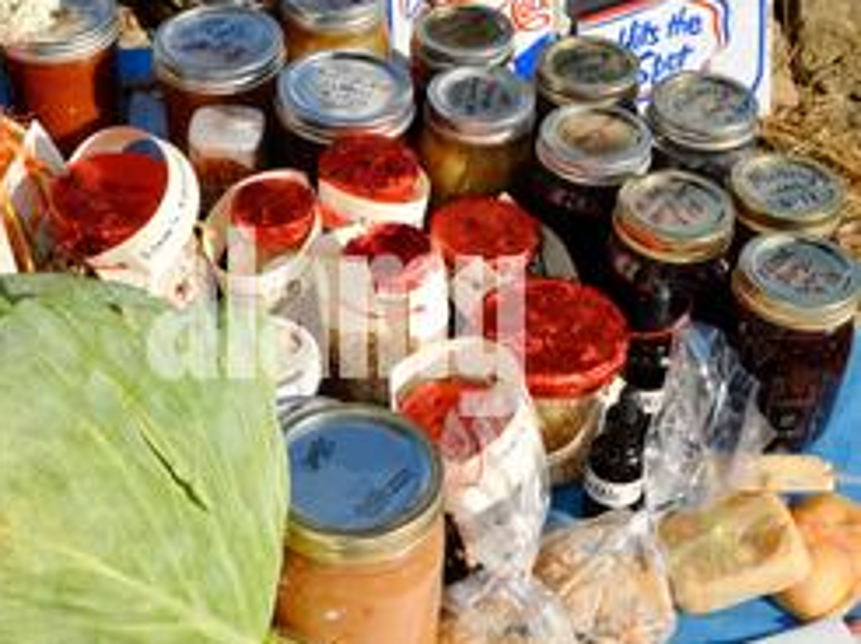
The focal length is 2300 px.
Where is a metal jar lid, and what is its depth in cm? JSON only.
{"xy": [358, 484], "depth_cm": 117.6}
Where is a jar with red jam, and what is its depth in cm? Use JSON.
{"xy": [586, 180], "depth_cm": 135.1}
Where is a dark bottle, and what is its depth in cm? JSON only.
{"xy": [617, 456], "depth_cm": 128.7}
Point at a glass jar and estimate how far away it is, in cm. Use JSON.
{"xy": [365, 558], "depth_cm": 114.2}
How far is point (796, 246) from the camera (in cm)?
132.7
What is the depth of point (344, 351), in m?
1.308
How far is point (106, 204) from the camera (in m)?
1.274
